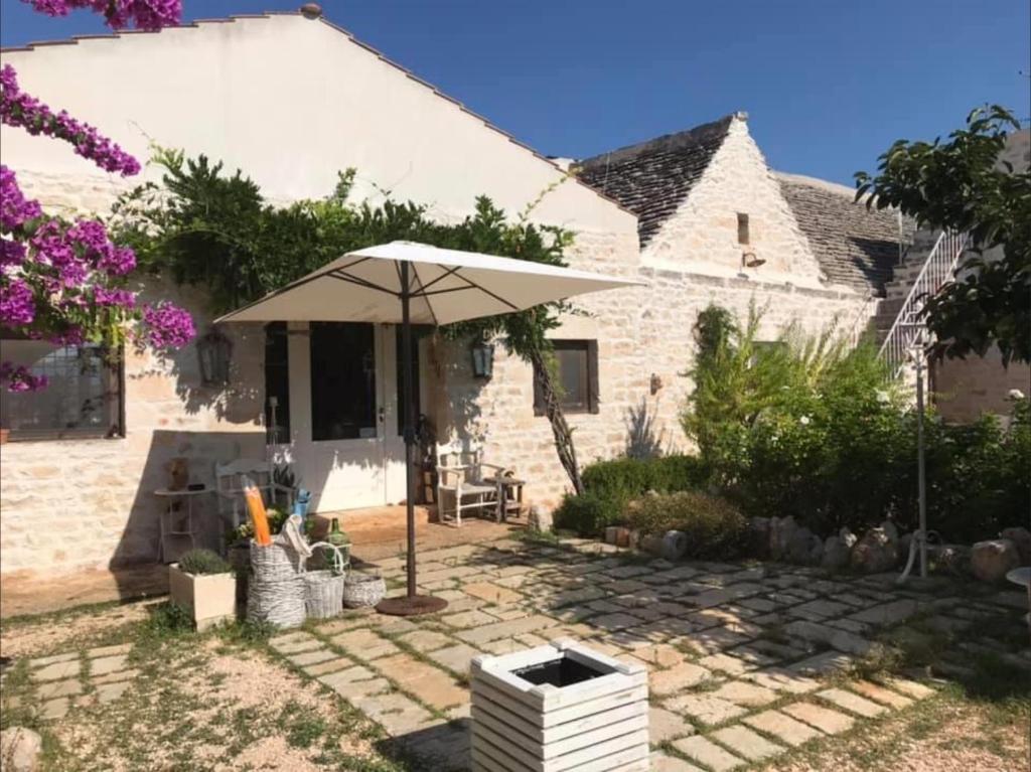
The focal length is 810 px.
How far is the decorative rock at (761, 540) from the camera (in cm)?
744.9
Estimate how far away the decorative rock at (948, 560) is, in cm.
636.3
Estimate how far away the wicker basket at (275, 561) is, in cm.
537.9
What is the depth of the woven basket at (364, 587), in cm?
589.1
